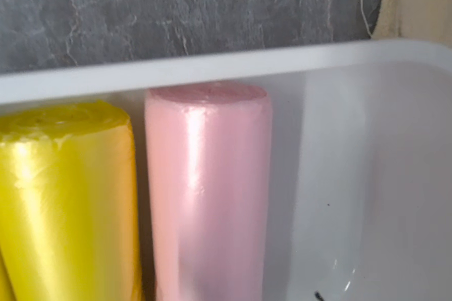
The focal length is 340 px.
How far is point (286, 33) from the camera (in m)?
0.149
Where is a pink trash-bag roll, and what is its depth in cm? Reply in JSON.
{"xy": [208, 212], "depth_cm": 11.0}
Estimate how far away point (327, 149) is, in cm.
16.7
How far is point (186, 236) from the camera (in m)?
0.113
